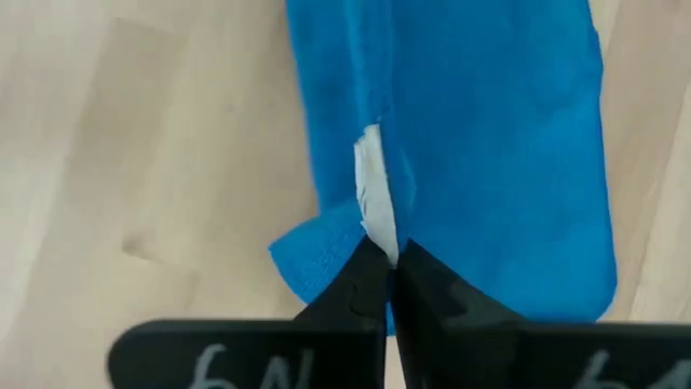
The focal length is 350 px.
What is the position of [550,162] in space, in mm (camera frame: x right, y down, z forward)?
(120, -19, 200)

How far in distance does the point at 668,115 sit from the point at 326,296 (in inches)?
9.79

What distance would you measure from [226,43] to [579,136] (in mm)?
213

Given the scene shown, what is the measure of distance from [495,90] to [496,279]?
0.355 feet

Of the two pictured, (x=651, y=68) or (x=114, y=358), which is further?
(x=651, y=68)

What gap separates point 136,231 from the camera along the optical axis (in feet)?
0.66

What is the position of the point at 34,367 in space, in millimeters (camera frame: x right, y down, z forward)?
(-178, 100, 200)

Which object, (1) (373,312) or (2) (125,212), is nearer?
(1) (373,312)

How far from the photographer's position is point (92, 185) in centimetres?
20.3

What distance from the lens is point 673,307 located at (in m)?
0.20

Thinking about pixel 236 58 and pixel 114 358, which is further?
pixel 236 58

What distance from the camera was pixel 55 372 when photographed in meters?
0.20

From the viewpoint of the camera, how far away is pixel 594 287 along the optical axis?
19.7 cm

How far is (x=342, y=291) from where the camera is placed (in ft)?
0.22

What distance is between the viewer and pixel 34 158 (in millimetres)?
203

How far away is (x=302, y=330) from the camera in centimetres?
3.5

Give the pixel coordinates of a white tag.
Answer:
(368,205)

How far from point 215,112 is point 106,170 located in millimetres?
72
